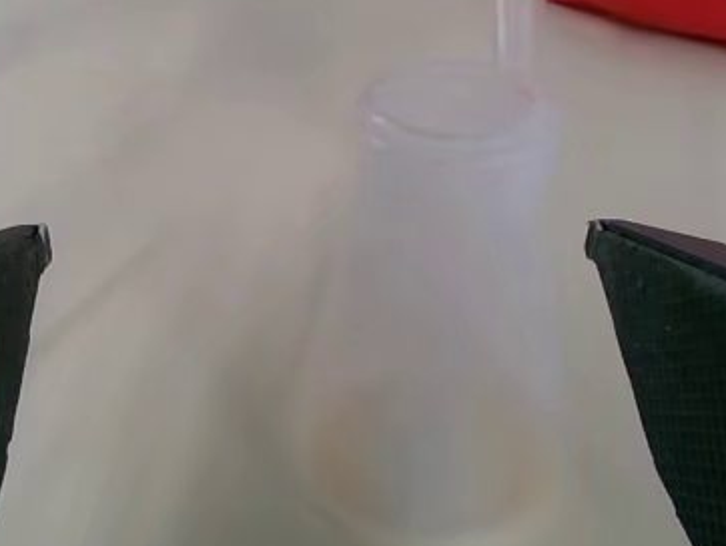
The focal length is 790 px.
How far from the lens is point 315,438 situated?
0.274 metres

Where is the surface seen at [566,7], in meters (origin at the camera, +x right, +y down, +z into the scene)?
(0.155, -0.203, 0.606)

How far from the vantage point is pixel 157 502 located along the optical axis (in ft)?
0.821

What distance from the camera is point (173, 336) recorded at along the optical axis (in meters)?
0.311

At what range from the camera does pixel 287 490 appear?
0.257 meters

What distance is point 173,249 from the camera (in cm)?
35.6

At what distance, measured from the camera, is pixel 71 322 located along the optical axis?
0.315m

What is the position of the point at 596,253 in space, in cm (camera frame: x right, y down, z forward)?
(3.1, -0.3, 10.8)

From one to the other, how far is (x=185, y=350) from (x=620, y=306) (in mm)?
229

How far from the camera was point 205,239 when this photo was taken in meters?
0.362

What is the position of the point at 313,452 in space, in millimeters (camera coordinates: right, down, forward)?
(-17, 60, 270)

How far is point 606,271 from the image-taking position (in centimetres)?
10.5

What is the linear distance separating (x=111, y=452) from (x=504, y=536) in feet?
0.421

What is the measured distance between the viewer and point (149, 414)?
0.279m
